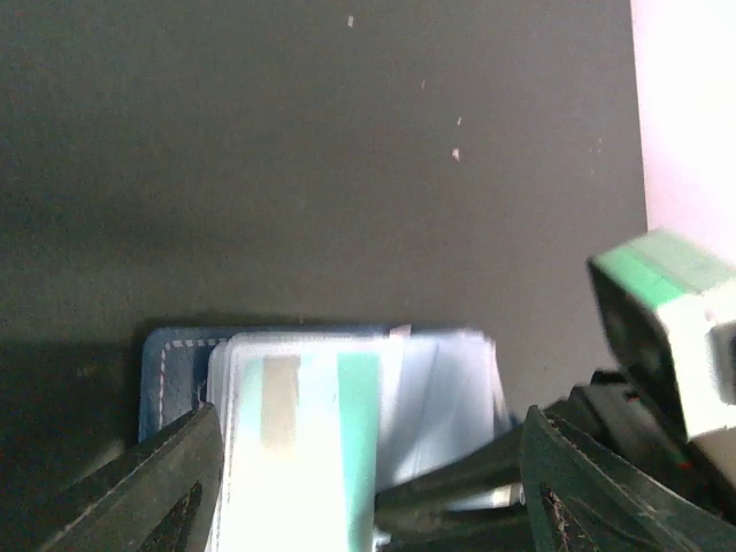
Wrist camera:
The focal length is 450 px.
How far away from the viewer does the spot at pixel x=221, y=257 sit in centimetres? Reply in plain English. About 12.0 cm from the camera.
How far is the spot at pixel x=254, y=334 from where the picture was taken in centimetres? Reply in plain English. I'd estimate 12.6 cm.
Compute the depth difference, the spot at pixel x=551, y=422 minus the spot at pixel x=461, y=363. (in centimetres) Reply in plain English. About -11.2 cm.
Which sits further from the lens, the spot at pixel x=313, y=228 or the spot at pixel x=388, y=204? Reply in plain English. The spot at pixel x=388, y=204 is further away.
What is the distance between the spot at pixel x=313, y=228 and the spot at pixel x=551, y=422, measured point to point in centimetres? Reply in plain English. My estimate is 9.1 cm.
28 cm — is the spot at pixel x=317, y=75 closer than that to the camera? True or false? True.
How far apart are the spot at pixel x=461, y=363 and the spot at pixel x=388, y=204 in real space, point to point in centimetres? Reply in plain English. I get 7.6 cm.
